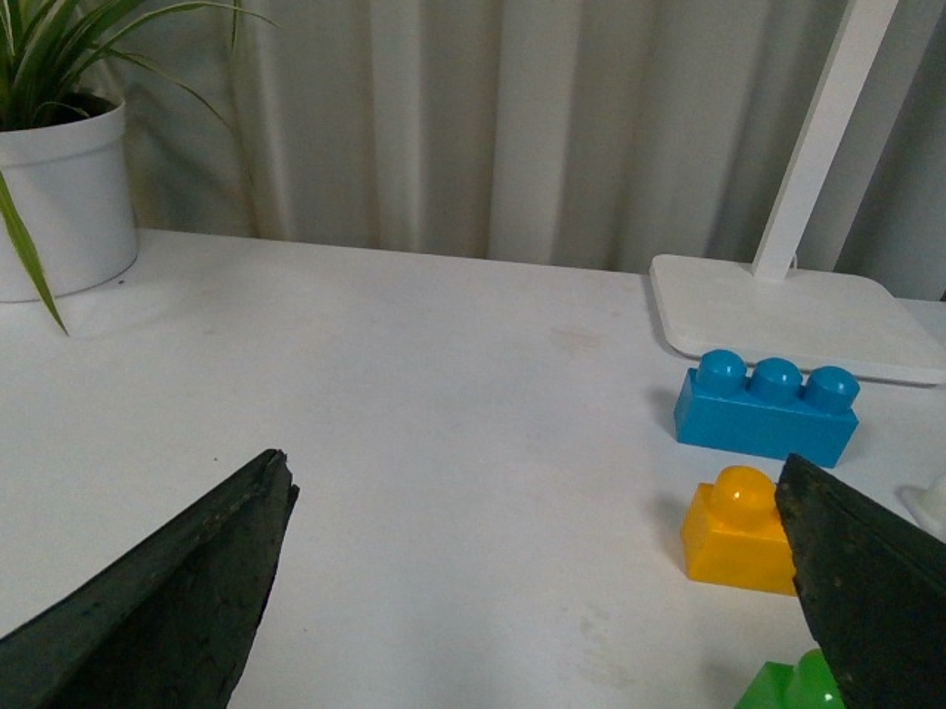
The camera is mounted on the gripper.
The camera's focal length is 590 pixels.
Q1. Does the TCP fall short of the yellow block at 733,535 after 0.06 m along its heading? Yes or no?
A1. yes

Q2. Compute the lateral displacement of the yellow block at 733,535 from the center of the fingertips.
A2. right by 0.110 m

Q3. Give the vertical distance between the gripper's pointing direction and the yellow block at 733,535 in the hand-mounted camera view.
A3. down by 0.136 m

